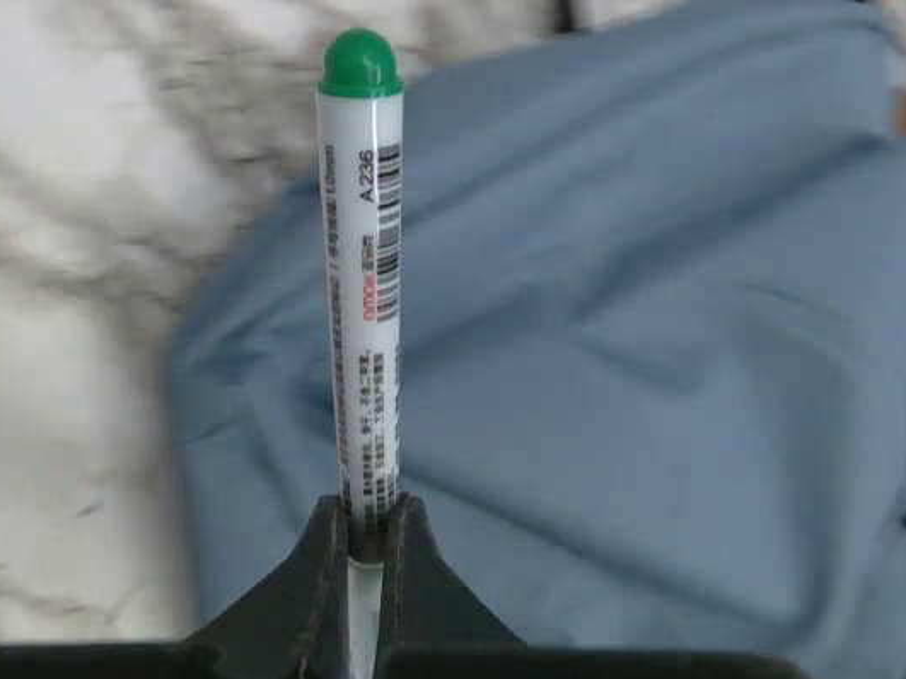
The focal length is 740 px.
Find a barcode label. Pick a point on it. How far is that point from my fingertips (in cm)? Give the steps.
Where the fingertips would meet: at (375, 511), depth ≈ 14.9 cm
Barcode label: at (386, 171), depth ≈ 10.2 cm
Forward = object depth - fingertip depth = 10.2 - 14.9 = -4.7 cm
Right of the fingertips ≈ 0.4 cm
Down from the fingertips ≈ -5.3 cm
Distance = √(forward² + right² + down²) = √((-4.7)² + 0.4² + (-5.3)²) = 7.1 cm
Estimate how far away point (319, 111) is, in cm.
9.9
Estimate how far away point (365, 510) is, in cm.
13.3
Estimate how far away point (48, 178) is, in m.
0.221
